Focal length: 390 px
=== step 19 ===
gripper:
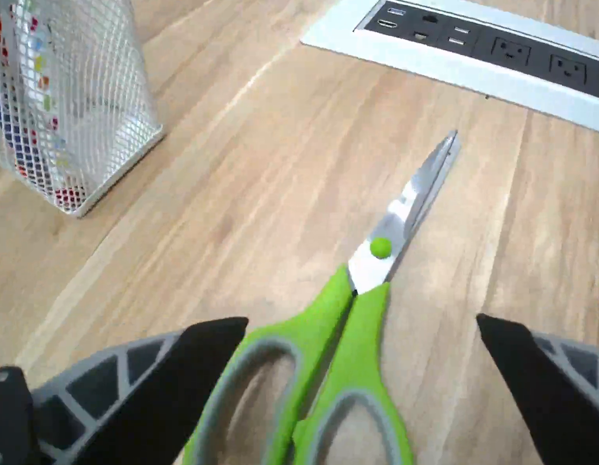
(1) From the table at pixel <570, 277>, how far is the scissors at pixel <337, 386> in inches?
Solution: 4.5 inches
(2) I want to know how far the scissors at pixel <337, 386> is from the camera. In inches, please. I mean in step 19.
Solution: 5.1 inches
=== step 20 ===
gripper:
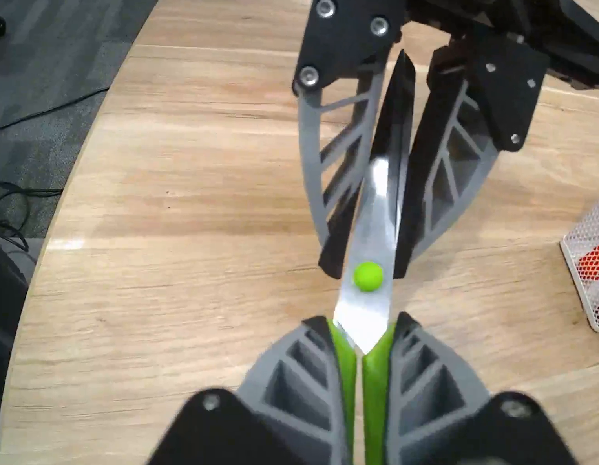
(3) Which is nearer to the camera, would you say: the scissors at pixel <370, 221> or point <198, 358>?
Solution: the scissors at pixel <370, 221>
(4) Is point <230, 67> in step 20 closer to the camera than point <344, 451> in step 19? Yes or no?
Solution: no
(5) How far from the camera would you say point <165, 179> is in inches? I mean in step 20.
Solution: 8.8 inches
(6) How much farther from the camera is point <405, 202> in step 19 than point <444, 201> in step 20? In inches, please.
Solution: 2.0 inches
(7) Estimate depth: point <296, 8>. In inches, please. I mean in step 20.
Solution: 13.3 inches
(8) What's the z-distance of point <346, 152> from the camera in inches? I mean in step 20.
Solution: 4.8 inches
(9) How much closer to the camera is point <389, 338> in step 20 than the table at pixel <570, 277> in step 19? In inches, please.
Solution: 1.1 inches
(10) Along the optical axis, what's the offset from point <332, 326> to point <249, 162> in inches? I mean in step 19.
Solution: 2.5 inches
